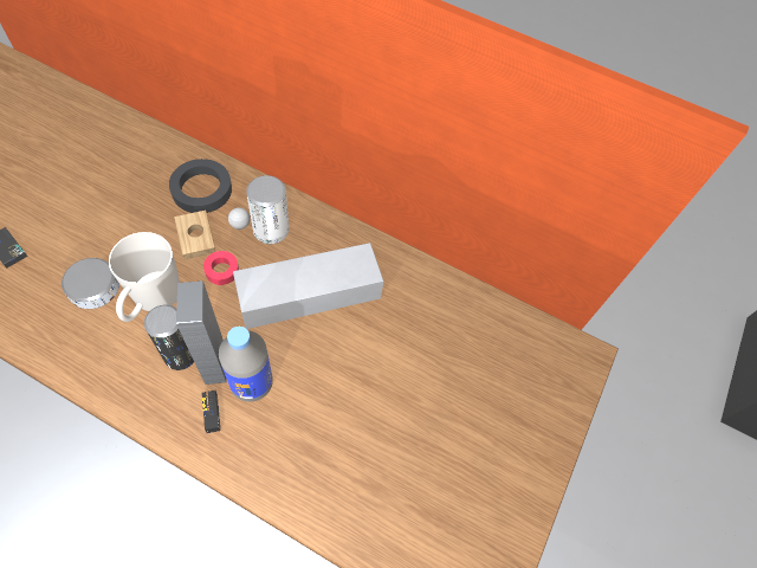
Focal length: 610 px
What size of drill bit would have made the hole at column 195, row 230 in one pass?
approx. 1.1 inches
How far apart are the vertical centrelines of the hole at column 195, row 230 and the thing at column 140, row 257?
approx. 5.1 inches
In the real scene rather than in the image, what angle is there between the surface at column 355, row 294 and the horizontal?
approx. 90°
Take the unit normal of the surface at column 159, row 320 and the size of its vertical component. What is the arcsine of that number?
approx. 90°
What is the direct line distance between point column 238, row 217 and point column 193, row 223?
approx. 3.4 inches
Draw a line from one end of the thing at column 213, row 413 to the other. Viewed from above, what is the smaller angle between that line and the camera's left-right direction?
approx. 78°
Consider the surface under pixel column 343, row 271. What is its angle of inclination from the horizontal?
approx. 0°
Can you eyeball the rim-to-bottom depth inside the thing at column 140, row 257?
approx. 4.2 inches
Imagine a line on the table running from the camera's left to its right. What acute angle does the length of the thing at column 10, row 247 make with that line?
approx. 47°
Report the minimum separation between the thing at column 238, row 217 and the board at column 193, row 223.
approx. 1.4 inches
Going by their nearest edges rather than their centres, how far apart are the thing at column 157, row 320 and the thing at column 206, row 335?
approx. 0.5 inches
